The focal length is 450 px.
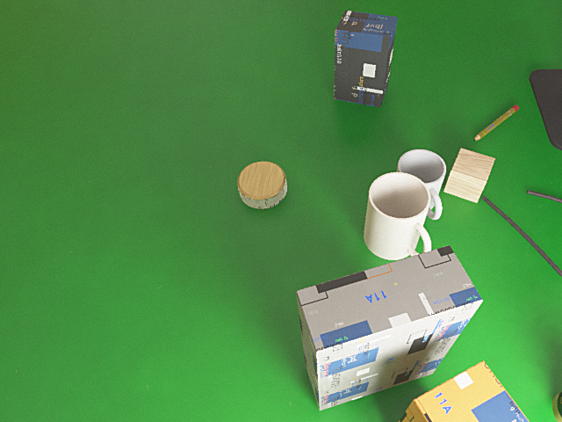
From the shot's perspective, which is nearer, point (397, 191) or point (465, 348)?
point (465, 348)

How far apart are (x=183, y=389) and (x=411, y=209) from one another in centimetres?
42.7

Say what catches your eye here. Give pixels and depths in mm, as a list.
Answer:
- can (262, 185): 759 mm
- block (469, 175): 709 mm
- pencil (496, 122): 831 mm
- box (363, 57): 815 mm

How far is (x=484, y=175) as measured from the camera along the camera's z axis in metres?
0.71

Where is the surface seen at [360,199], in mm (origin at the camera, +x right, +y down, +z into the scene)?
(137, -20, 768)

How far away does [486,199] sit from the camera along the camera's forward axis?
739 millimetres

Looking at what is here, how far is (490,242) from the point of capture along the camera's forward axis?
70.0 centimetres

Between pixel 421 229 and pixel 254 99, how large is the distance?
484 millimetres

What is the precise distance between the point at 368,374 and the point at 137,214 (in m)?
0.49

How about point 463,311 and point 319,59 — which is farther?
point 319,59

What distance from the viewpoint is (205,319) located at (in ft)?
2.18

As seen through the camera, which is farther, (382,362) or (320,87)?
(320,87)

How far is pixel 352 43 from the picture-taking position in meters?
0.80

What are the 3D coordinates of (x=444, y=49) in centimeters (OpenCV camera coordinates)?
(36.0, -35.4, 98.2)

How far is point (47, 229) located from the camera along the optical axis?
78.5 centimetres

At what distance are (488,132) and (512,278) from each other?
0.30m

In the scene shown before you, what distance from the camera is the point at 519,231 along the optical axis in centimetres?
70.1

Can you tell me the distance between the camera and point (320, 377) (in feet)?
1.49
